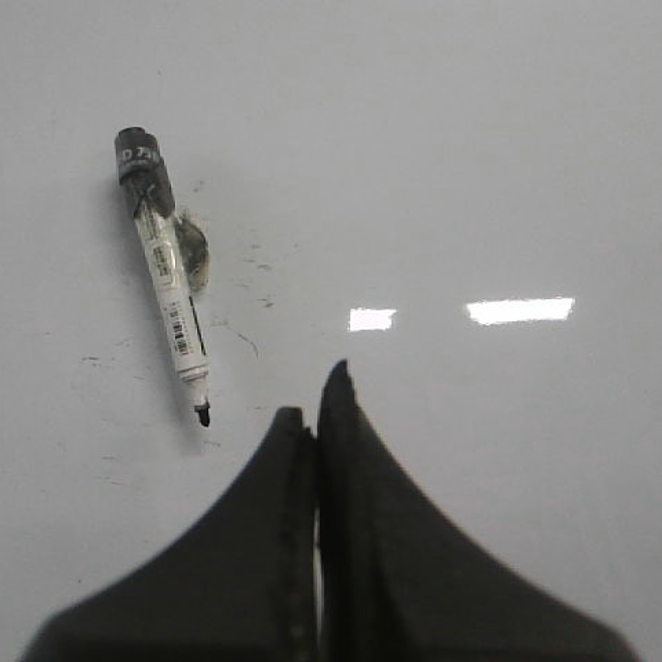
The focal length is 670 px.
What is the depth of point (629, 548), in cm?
32.0
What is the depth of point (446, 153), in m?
0.335
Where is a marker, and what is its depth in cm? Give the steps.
Position in the image: (145, 182)
Edge pixels: (129, 129), (209, 409)
Size in pixels = √((209 − 129)² + (409 − 129)²) = 291 px
Physical size ≈ 13.1 cm
Depth = focal length × physical size / size in pixels = 670 × 13.1 / 291 = 30.2 cm
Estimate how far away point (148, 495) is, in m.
0.317
